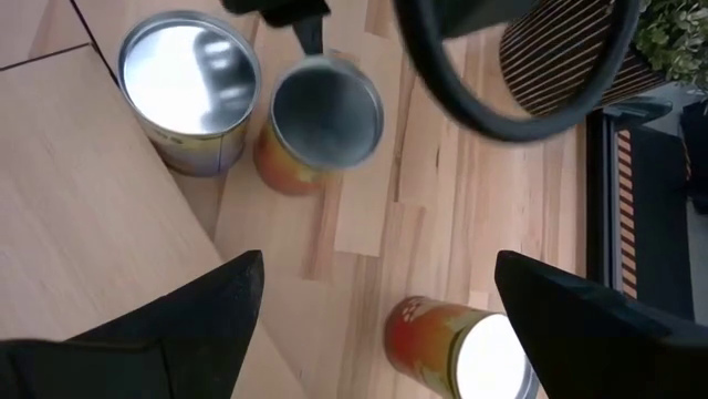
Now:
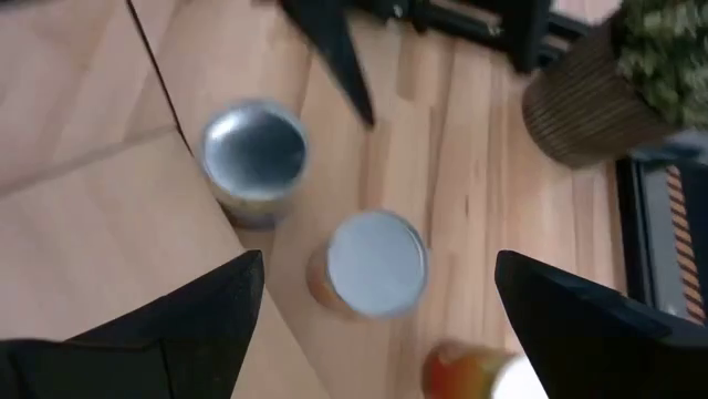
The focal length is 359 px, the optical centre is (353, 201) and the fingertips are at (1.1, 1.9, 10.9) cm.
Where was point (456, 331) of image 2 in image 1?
[421, 289]
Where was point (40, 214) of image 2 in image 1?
out of view
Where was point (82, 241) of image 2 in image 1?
out of view
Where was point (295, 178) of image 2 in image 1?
[245, 113]
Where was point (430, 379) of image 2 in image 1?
[393, 336]
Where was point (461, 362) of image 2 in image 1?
[425, 319]
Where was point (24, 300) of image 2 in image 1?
out of view
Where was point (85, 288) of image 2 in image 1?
out of view
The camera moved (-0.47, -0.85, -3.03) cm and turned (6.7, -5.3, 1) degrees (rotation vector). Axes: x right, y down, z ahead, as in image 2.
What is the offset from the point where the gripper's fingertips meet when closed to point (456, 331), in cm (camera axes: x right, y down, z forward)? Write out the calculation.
Match in image 1: (421, 289)
Lens distortion: small
With the camera's turn undone = (421, 289) rotated by (-6.7, 5.3, -1) degrees = (461, 336)
Parallax in x = 461 − 456 = 5 px, too small to triangulate
Depth by eye ≈ 33.4 cm
Right of the camera = (x − centre x) × depth / focal length = (456 − 353) × 33.4 / 359 = 9.6 cm
Down from the camera = (y − centre y) × depth / focal length = (331 − 201) × 33.4 / 359 = 12.1 cm
Offset = (right, down, depth) − fingertips = (9.6, 12.1, 33.4) − (1.1, 1.9, 10.9) = (8.5, 10.2, 22.5) cm
Would closing now pinch that exact spot? no
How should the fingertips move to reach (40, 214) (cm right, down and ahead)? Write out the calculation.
Match in image 1: out of view, so can't triangulate
Depth by eye ≈ 23.0 cm
Right of the camera ≈ -20.3 cm
Down from the camera ≈ 0.8 cm
Offset = (right, down, depth) − fingertips = (-20.3, 0.8, 23.0) − (1.1, 1.9, 10.9) = (-21.4, -1.1, 12.1) cm
Would closing now pinch that exact spot? no
